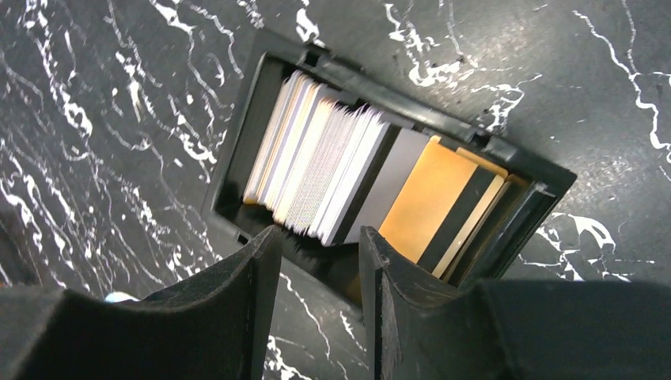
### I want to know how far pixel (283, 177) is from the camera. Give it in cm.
It's about 21.6 cm away.

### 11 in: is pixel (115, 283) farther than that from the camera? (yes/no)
yes

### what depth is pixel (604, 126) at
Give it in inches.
Estimated at 7.8 in.

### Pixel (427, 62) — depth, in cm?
22.3 cm from the camera.

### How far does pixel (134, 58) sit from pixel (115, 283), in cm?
Somewhere around 24.6 cm.

